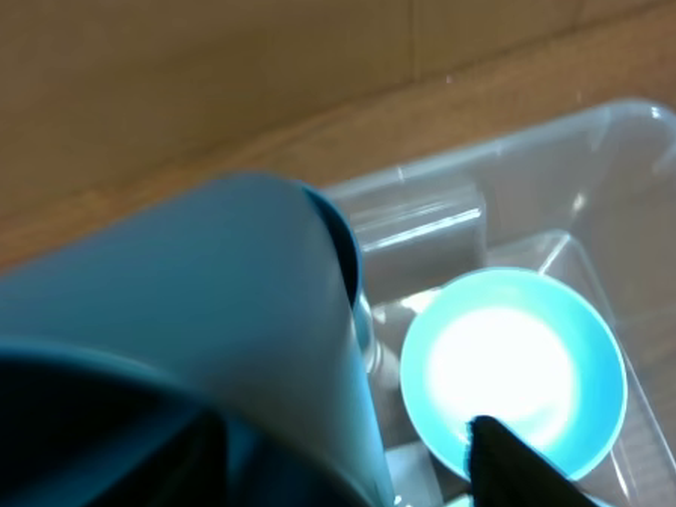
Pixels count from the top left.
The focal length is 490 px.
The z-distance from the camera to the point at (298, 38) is 0.36m.
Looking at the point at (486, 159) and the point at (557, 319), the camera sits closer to the point at (486, 159).
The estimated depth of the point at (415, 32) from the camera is 0.38m.
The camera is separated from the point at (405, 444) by 0.33m.
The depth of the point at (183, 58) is 0.35m.
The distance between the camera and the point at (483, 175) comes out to 0.26m.
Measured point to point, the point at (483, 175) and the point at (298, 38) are 0.19m apart.
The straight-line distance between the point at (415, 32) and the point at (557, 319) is 0.24m.
